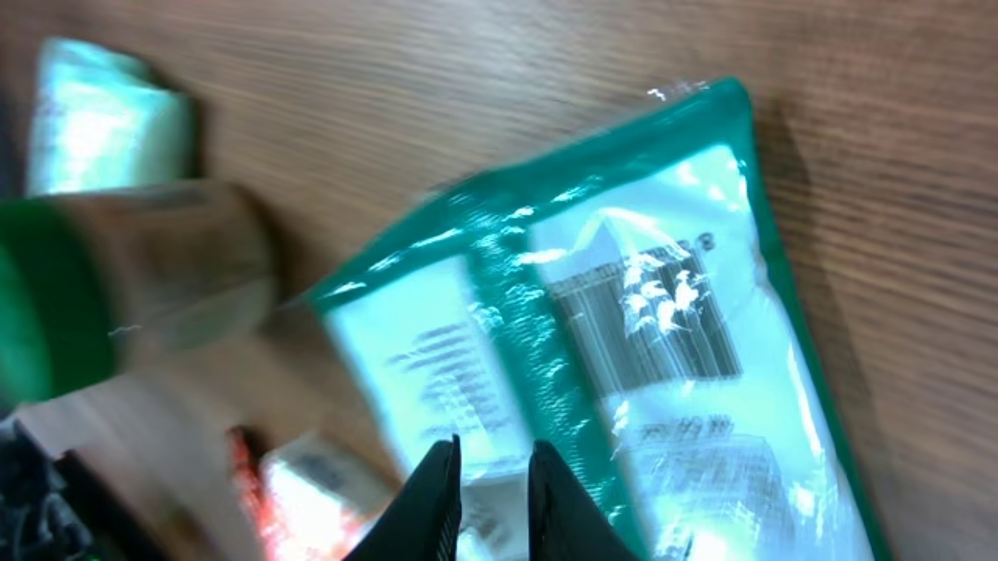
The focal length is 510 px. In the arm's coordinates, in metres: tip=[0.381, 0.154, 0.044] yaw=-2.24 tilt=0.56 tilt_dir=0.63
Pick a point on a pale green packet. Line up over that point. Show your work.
Pale green packet: at (566, 312)
Going straight down, the gripper lands at: (563, 393)
Error right in the picture ≈ 0.000 m
Error up in the picture ≈ 0.021 m
Picture right, in the arm's axes = (cos(yaw), sin(yaw)) = (cos(-2.24), sin(-2.24)) = (-0.620, -0.784)
Picture up, in the arm's axes = (-sin(yaw), cos(yaw)) = (0.784, -0.620)
Move = error right · picture right + error up · picture up = 0.000 · (-0.620, -0.784) + 0.021 · (0.784, -0.620) = (0.016, -0.013) m
New position = tip + move = (0.381, 0.154) + (0.016, -0.013) = (0.397, 0.141) m
Distance to move = √(0.016² + (-0.013)²) = 0.021 m
Lined up before moving (within 0.02 m)? 0.021 ≥ 0.02, so no
